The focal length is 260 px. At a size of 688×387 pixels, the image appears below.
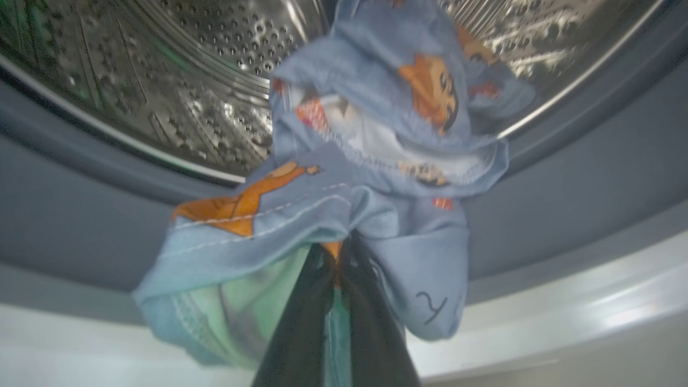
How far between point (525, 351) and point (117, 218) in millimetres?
221

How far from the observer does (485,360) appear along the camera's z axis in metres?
0.151

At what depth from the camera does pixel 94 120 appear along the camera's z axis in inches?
5.07

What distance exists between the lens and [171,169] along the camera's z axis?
0.483 ft

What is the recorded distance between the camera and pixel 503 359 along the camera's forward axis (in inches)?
5.89

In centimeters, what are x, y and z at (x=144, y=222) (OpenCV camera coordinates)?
(-9.3, 1.7, 12.2)

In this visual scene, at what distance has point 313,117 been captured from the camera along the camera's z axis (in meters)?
0.117

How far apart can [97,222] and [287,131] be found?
0.287ft

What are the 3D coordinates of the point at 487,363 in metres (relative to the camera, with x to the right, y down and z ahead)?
(0.087, 0.107, 0.152)

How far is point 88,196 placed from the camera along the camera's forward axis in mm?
107

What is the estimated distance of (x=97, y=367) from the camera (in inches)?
4.76

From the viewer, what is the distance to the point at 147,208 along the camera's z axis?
0.125m
